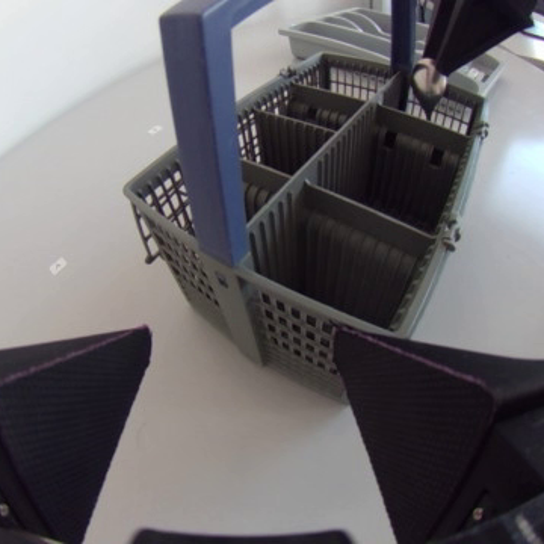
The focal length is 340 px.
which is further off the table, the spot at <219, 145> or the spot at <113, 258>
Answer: It's the spot at <219, 145>.
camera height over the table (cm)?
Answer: The camera is at 22.1 cm.
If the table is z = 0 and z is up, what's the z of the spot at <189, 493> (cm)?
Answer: It's 0.0 cm up.
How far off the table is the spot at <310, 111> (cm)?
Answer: It's 9.5 cm up.
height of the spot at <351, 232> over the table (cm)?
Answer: Its height is 10.1 cm.
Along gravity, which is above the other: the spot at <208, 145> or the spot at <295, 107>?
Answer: It's the spot at <208, 145>.
